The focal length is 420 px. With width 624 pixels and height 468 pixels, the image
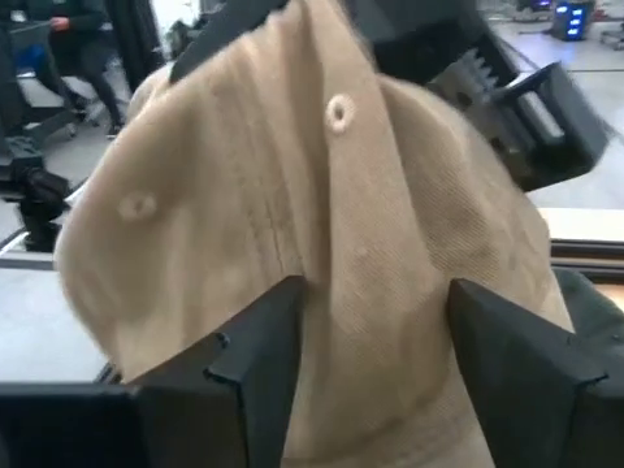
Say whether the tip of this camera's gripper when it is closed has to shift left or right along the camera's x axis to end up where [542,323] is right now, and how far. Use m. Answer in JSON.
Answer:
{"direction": "right", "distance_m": 0.027}

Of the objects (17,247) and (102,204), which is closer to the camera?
(102,204)

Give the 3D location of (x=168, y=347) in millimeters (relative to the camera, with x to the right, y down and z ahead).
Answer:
(-43, 34, 127)

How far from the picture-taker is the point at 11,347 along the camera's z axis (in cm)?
159.6

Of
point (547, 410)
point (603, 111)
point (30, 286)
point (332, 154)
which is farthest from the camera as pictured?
point (603, 111)

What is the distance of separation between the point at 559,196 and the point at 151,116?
96.04 inches

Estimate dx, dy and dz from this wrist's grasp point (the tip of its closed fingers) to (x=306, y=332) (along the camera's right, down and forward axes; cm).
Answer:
(-1.7, 0.7, 0.0)

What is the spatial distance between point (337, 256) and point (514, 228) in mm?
53

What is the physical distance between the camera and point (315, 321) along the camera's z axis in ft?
0.35

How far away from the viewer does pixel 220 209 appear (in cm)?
11.7

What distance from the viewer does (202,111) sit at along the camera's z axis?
110mm

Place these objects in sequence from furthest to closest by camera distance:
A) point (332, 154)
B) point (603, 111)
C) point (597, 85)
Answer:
point (597, 85) > point (603, 111) > point (332, 154)

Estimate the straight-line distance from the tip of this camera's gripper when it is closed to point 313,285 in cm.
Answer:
1.6

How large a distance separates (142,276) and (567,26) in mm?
5856

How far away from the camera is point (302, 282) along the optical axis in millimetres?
104

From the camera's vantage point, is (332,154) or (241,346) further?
(332,154)

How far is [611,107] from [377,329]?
400.0 centimetres

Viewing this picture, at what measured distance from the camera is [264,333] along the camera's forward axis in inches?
2.93

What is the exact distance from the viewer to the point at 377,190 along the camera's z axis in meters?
0.10

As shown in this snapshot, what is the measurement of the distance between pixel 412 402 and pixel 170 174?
89 mm

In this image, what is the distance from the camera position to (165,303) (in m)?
0.13

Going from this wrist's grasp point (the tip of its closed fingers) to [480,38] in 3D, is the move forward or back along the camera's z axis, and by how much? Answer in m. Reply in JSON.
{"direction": "forward", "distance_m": 0.028}

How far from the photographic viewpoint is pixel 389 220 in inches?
3.89

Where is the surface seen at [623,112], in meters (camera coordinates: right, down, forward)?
(2.393, -0.934, 3.075)

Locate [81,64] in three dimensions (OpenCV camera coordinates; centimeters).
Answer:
(-163.1, -120.1, 302.2)

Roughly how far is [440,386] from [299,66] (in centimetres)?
9.0

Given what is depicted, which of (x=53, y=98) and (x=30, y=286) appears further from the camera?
(x=53, y=98)
